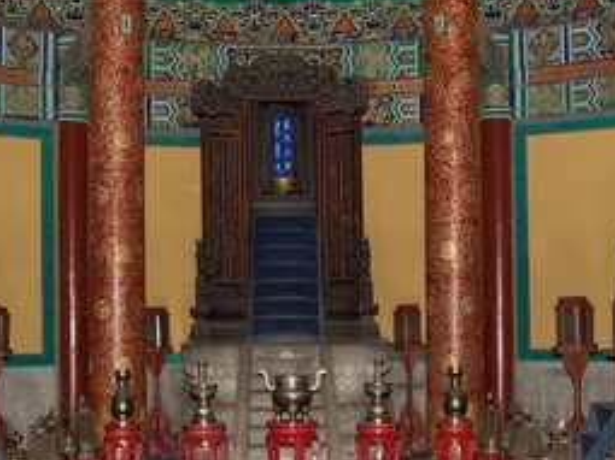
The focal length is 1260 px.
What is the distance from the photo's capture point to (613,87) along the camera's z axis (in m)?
13.7

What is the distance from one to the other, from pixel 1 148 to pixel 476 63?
17.6 feet

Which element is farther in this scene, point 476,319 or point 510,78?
point 510,78

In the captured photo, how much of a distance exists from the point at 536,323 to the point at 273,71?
4.08 m

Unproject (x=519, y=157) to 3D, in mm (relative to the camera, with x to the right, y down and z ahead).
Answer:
(2397, -818, 14238)

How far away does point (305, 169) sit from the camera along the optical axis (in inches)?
566

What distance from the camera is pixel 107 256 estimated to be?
11634 mm

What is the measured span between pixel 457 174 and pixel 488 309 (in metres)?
2.46

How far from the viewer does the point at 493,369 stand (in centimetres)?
1348

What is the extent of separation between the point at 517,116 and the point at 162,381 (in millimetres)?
4954

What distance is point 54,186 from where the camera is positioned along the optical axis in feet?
46.4

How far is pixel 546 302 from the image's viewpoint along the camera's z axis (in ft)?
46.2

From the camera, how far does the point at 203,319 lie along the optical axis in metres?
13.6

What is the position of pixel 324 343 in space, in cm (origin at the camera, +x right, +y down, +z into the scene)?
(16, 109, 1211)

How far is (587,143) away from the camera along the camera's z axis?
1389 cm

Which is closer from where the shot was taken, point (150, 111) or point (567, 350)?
point (567, 350)

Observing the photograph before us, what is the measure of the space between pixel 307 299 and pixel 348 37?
10.4 ft

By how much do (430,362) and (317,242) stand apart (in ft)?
8.81

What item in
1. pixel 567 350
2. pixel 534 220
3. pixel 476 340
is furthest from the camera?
pixel 534 220

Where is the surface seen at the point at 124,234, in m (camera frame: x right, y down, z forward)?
(-1.69, 0.04, 11.64)

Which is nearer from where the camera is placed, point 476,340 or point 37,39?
point 476,340

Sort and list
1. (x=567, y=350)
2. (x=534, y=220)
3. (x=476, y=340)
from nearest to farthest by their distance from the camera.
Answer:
(x=567, y=350), (x=476, y=340), (x=534, y=220)

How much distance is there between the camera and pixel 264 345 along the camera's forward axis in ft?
38.9
